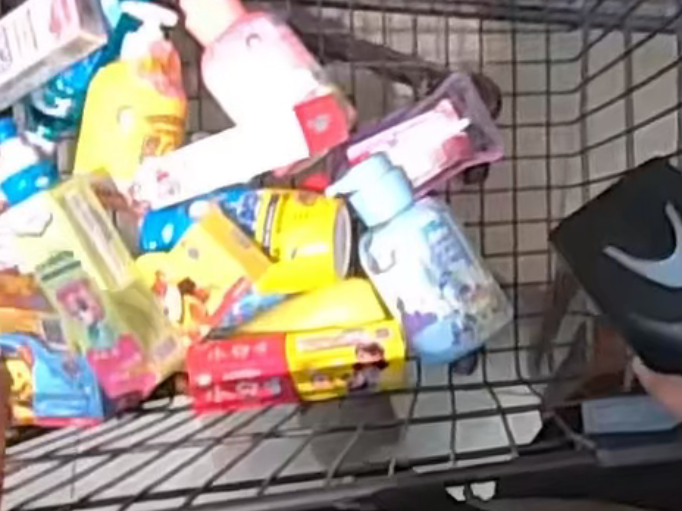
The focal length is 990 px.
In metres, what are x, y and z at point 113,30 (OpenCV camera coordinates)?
(-0.183, -0.181, 0.810)

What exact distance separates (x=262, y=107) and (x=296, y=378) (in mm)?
208

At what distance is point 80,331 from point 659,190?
0.447 meters

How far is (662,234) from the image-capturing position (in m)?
0.435

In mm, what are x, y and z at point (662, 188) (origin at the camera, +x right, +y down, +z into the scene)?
(142, -29, 444)

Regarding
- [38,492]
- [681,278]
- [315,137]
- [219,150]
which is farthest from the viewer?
[219,150]

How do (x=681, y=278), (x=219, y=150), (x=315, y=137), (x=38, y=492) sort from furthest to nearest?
(x=219, y=150) > (x=315, y=137) > (x=38, y=492) > (x=681, y=278)

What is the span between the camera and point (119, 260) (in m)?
0.716

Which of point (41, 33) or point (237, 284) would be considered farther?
point (41, 33)

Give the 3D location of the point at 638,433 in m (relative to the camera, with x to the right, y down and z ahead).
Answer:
(0.154, 0.093, 0.514)

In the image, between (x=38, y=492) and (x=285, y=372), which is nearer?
(x=38, y=492)

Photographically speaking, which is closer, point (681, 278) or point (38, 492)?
point (681, 278)

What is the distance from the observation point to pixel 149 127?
771 millimetres

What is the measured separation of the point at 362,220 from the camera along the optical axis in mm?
761

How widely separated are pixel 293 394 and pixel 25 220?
231mm

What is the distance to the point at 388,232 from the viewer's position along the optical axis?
0.735 metres

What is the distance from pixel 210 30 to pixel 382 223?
0.207 m

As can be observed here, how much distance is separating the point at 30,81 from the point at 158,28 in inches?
4.37

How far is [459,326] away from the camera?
73.0cm

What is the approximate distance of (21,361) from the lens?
29.60 inches

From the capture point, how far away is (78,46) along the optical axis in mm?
782

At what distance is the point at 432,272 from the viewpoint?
72.8cm

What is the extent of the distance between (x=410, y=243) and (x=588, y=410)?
23.1 cm
